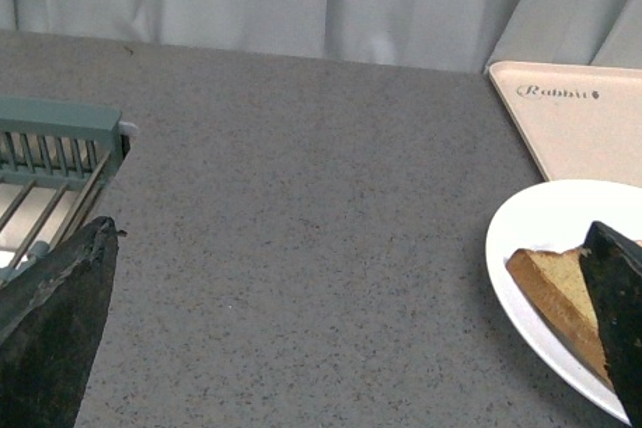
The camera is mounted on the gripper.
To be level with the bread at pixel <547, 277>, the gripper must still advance 19.2 cm.
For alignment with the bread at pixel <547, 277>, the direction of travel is right.
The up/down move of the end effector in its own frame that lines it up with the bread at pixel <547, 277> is 19.5 cm down.
